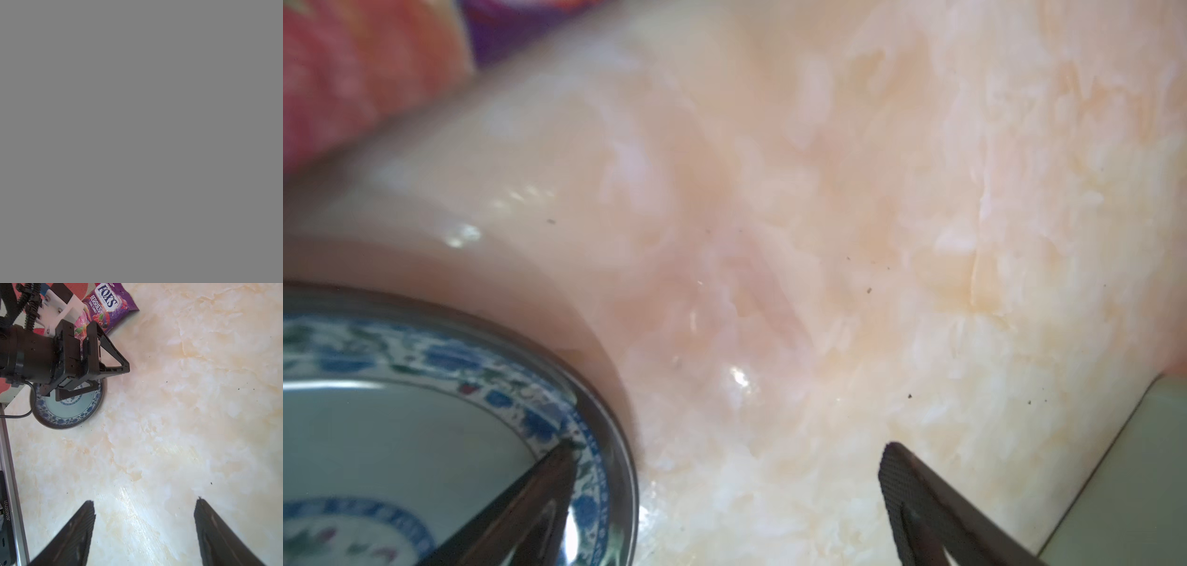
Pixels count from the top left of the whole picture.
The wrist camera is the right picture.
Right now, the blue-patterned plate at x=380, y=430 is 0.087m from the gripper tips.
